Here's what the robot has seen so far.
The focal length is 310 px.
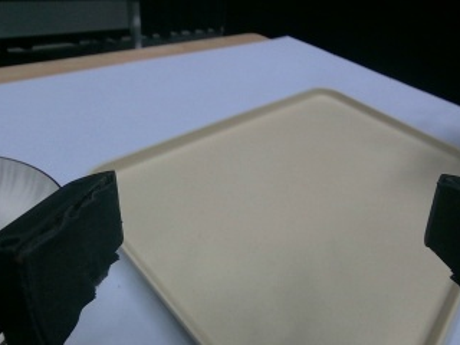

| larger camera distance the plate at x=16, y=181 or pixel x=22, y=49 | pixel x=22, y=49 |
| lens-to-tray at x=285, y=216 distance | 260 mm |
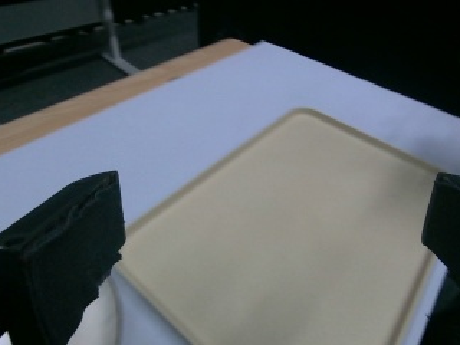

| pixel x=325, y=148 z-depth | 451 mm |
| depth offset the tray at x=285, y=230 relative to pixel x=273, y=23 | -905 mm |
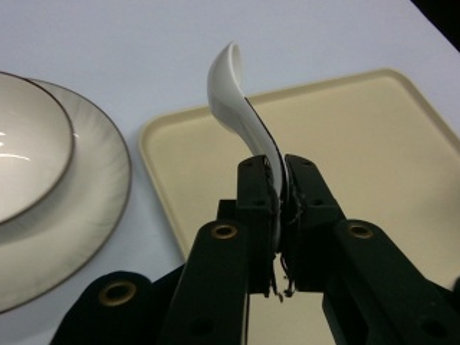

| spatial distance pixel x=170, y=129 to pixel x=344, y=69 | 261 mm |
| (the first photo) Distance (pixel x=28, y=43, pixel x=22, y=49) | 46 mm |
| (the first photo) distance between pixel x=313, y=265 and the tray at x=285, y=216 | 49 mm |
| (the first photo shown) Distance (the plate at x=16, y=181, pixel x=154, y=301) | 133 mm |
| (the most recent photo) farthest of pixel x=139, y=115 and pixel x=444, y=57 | pixel x=444, y=57 |
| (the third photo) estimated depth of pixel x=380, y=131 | 369 mm |
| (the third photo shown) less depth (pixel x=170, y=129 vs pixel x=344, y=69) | pixel x=170, y=129 |
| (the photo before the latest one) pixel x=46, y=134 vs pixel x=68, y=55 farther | pixel x=68, y=55 |
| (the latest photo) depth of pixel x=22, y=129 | 226 mm |
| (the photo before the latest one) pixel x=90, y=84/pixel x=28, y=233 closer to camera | pixel x=28, y=233 |
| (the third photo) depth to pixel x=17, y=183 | 232 mm |
